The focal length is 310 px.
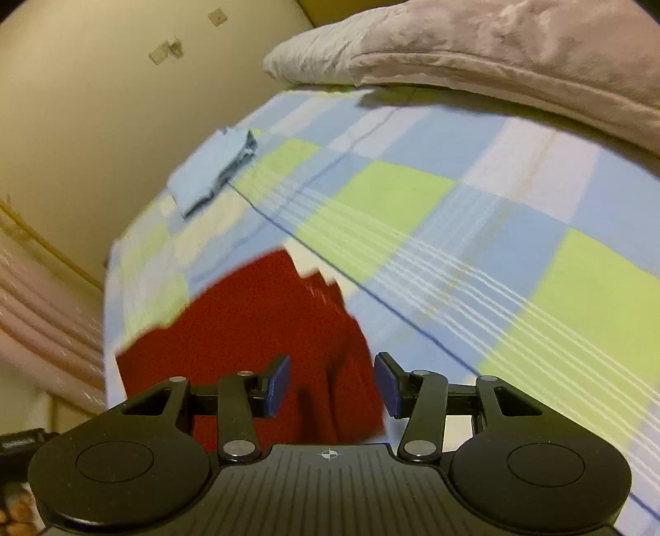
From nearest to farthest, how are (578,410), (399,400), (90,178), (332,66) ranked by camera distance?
(399,400)
(578,410)
(332,66)
(90,178)

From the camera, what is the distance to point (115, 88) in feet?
3.518

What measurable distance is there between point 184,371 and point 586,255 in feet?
1.323

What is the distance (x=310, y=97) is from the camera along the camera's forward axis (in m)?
0.743

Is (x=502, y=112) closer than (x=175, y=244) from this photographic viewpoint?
Yes

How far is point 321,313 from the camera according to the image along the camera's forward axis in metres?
0.263

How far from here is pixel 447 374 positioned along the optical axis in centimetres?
22.1

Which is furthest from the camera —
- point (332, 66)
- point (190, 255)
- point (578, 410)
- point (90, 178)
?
point (90, 178)

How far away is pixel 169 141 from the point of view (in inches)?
56.62

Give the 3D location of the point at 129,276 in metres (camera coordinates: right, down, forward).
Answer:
(-0.455, -0.027, 0.593)

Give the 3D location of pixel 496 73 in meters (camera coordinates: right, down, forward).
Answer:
(0.228, -0.296, 0.302)

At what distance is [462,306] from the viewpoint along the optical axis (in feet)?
0.813

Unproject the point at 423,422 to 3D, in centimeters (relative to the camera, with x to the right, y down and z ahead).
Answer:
(2.3, 3.3, 6.9)

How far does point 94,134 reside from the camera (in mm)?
1127

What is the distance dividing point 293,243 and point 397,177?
0.162 m

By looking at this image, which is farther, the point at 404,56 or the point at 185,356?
the point at 404,56

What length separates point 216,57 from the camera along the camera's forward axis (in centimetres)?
131.7

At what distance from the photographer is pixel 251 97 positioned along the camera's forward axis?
5.199ft

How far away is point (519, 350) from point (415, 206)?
0.200 meters

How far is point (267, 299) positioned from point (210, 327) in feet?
0.232

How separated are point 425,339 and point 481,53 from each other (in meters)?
0.398

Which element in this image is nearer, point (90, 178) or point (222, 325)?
point (222, 325)

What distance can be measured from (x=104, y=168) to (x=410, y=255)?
1732 mm
